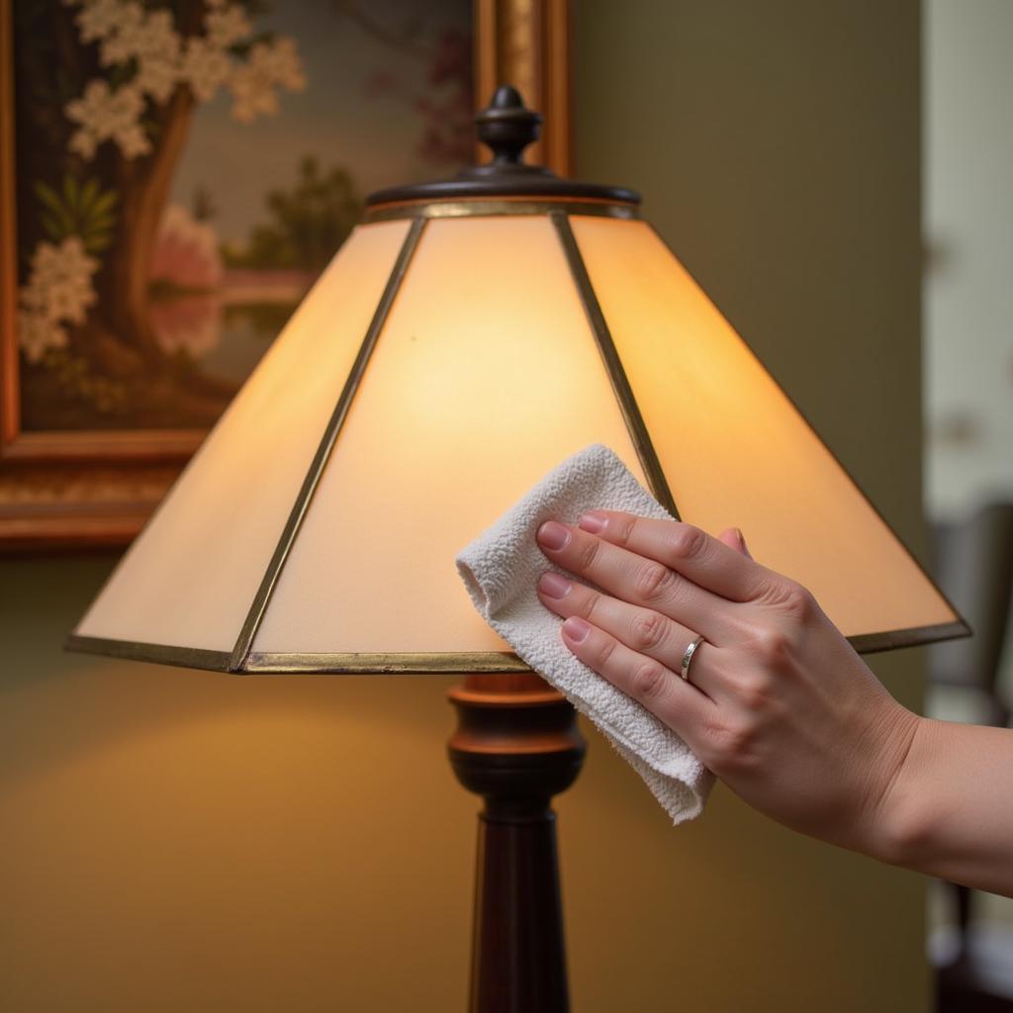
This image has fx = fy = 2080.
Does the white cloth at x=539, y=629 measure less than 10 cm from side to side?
Yep.
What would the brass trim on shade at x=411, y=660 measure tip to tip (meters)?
0.342 m.
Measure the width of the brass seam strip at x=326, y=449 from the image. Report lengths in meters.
0.005 m.
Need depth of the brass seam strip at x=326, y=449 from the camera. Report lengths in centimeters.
84.3 cm.
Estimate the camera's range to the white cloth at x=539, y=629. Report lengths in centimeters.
80.0 cm.
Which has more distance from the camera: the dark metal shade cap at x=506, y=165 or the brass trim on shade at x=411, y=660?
The dark metal shade cap.
